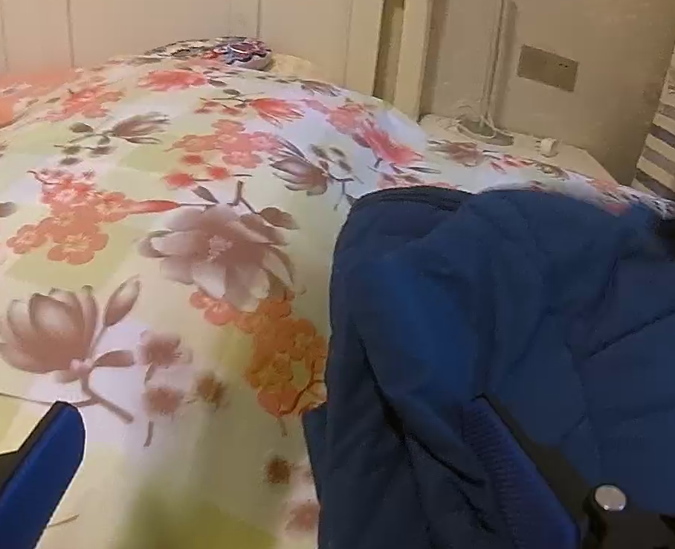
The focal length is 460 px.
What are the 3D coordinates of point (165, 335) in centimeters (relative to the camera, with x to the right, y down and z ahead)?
(-7.2, 2.6, 18.3)

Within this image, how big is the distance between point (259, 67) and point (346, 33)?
0.991ft

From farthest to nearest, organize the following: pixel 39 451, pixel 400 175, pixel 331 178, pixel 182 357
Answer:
pixel 400 175
pixel 331 178
pixel 182 357
pixel 39 451

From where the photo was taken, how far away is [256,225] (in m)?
0.26

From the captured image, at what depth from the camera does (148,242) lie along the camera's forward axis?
221 mm

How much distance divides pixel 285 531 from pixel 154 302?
114 millimetres

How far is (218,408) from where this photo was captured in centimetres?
17.4

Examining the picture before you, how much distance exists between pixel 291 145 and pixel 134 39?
3.652ft

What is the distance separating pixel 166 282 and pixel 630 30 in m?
1.39

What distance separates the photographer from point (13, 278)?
0.18m

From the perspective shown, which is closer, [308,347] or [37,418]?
[37,418]

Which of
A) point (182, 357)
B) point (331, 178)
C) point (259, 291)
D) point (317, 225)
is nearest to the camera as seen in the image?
point (182, 357)

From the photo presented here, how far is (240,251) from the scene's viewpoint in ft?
0.78

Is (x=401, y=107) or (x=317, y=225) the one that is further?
(x=401, y=107)

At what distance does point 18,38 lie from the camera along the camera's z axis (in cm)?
111.4

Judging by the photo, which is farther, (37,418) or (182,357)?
(182,357)

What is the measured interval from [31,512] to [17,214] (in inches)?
8.37

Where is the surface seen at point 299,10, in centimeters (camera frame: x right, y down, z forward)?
(-7.7, -68.7, 106.0)

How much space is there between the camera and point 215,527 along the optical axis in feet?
0.48

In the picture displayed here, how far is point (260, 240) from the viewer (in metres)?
0.25

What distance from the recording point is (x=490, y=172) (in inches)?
18.36

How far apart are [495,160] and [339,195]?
26.5 centimetres

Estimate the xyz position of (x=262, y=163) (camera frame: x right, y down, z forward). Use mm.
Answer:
(-51, -77, 311)
